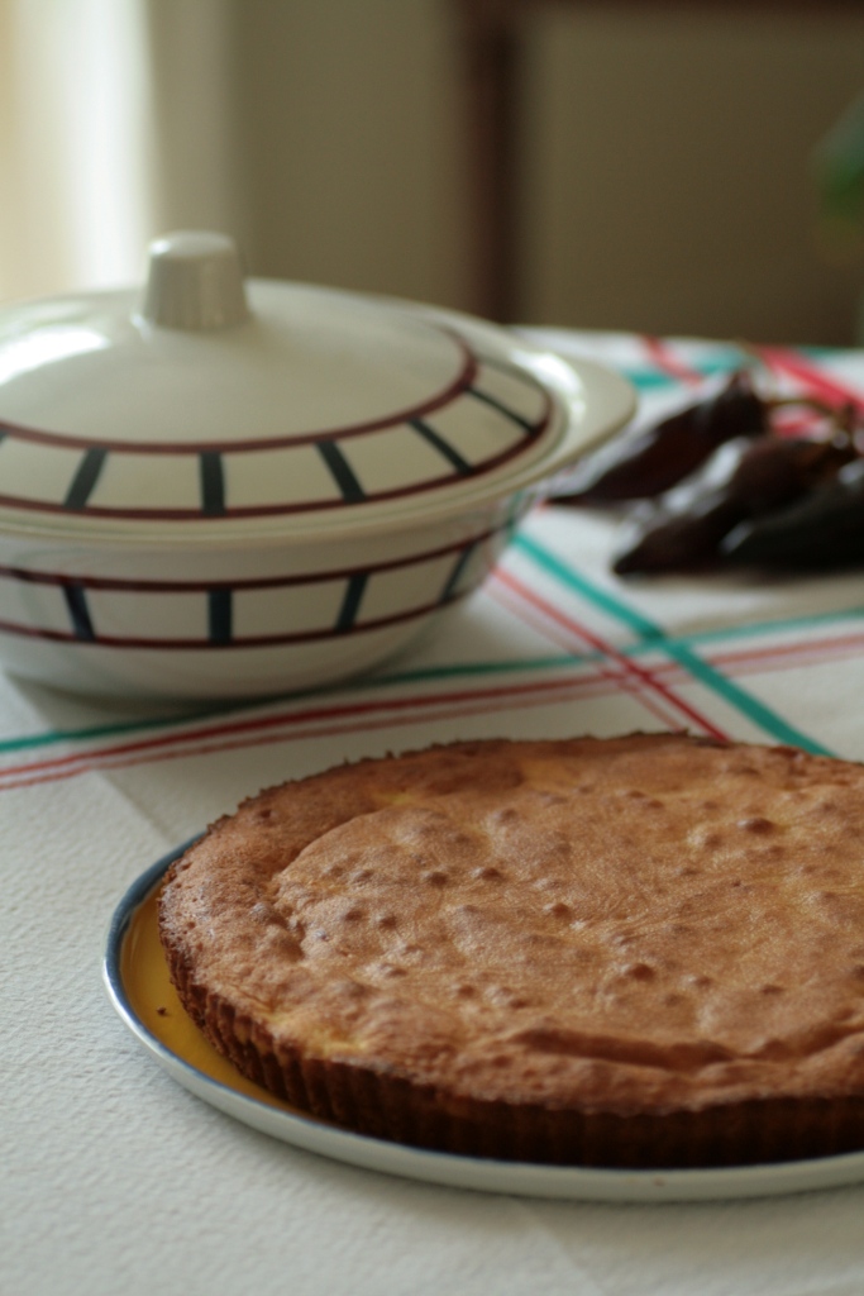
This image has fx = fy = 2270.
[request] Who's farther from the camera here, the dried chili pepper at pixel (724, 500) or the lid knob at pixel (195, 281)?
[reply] Looking at the dried chili pepper at pixel (724, 500) and the lid knob at pixel (195, 281), the one further back is the dried chili pepper.
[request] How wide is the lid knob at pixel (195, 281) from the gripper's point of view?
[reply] To fit around the lid knob at pixel (195, 281), the fingers should spread 0.037 m.
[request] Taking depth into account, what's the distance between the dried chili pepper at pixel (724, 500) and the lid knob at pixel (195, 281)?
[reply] The Euclidean distance from the dried chili pepper at pixel (724, 500) to the lid knob at pixel (195, 281) measures 0.247 m.
